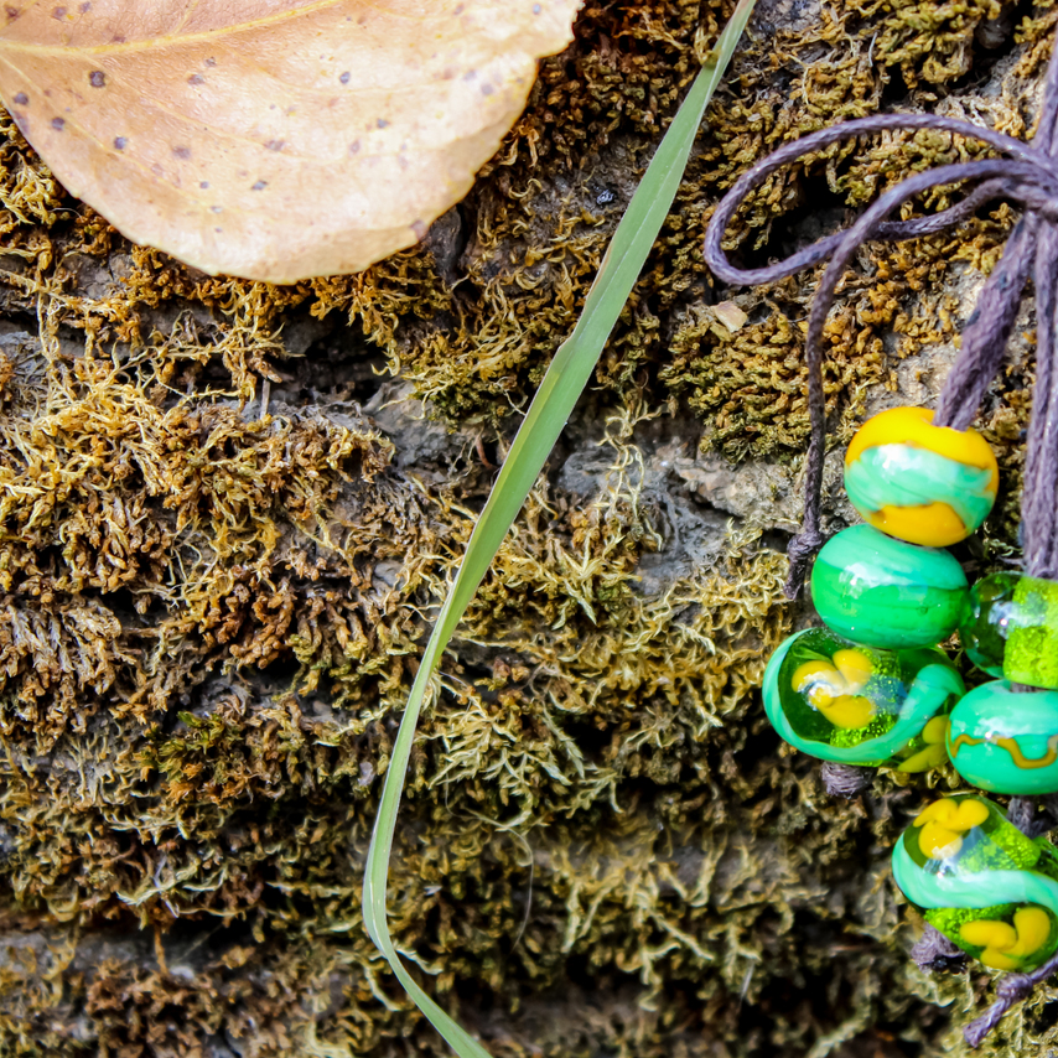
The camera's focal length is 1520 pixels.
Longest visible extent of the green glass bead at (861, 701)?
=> 1.6 centimetres
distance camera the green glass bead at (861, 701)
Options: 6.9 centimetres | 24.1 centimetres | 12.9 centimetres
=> 12.9 centimetres
